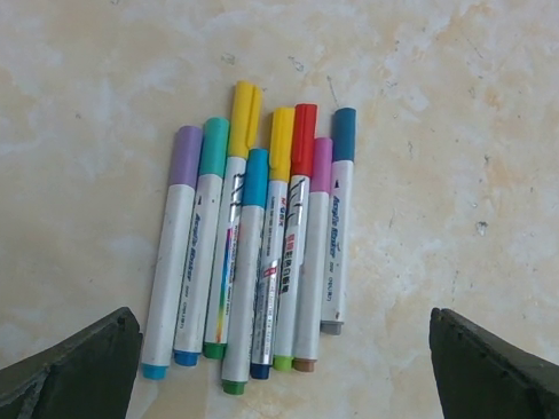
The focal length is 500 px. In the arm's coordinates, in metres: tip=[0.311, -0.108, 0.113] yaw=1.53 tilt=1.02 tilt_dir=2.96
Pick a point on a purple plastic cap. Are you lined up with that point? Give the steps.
Purple plastic cap: pixel (186, 152)
Where the gripper would land, going straight down: (240, 325)
Gap right in the image ≈ -0.028 m
Gap up in the image ≈ 0.083 m
Image right, in the arm's axes = (cos(yaw), sin(yaw)) = (cos(1.53), sin(1.53)) = (0.041, 0.999)
Image up, in the arm's axes = (-sin(yaw), cos(yaw)) = (-0.999, 0.041)
Move = gap right · image right + gap up · image up = -0.028 · (0.041, 0.999) + 0.083 · (-0.999, 0.041) = (-0.084, -0.025) m
New position = tip + move = (0.311, -0.108) + (-0.084, -0.025) = (0.227, -0.133) m
Length of the move = √((-0.084)² + (-0.025)²) = 0.088 m
Lined up (within 0.02 m)? 0.088 ≥ 0.02, so no
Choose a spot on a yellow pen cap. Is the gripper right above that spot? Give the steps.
Yellow pen cap: pixel (281, 137)
Where the gripper would land, going straight down: (240, 325)
Gap right in the image ≈ 0.019 m
Gap up in the image ≈ 0.095 m
Image right, in the arm's axes = (cos(yaw), sin(yaw)) = (cos(1.53), sin(1.53)) = (0.041, 0.999)
Image up, in the arm's axes = (-sin(yaw), cos(yaw)) = (-0.999, 0.041)
Move = gap right · image right + gap up · image up = 0.019 · (0.041, 0.999) + 0.095 · (-0.999, 0.041) = (-0.094, 0.023) m
New position = tip + move = (0.311, -0.108) + (-0.094, 0.023) = (0.217, -0.085) m
Length of the move = √((-0.094)² + 0.023²) = 0.097 m
Lined up (within 0.02 m)? 0.097 ≥ 0.02, so no
